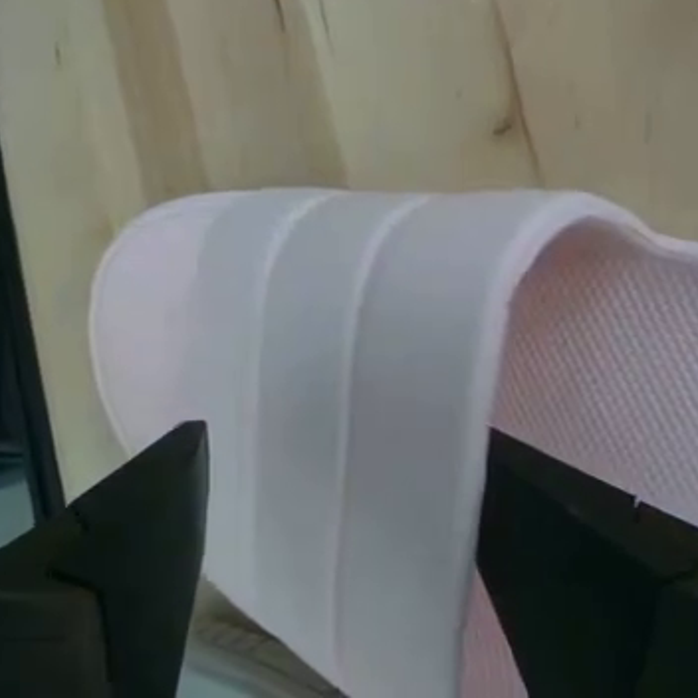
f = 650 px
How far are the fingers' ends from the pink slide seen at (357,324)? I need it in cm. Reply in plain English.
The pink slide seen at (357,324) lies roughly 2.3 cm from the fingertips.

